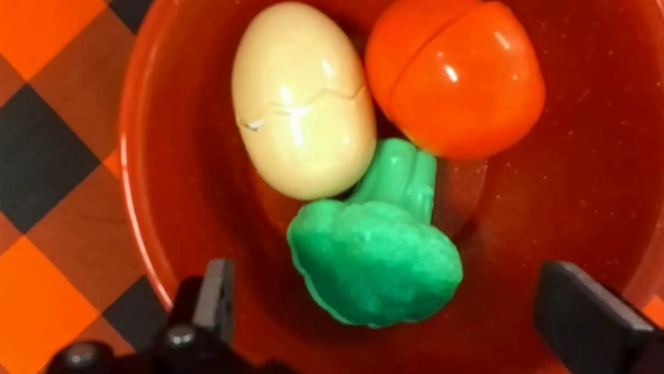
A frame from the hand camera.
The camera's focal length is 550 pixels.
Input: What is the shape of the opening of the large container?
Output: The opening of the container is round.
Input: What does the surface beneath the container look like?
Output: The surface has a checkered pattern in orange, black and brown.
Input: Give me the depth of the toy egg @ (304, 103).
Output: 168 millimetres
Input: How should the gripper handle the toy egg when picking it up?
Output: It should close gently around the sides of the egg, as the smooth surface may slip and the halves may separate.
